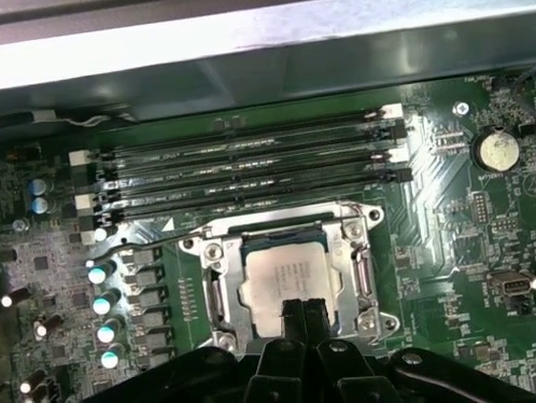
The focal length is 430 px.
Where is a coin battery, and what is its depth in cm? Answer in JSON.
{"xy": [493, 148], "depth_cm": 21.3}
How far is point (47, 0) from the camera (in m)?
0.065
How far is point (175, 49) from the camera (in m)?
0.066
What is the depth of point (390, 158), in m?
0.204
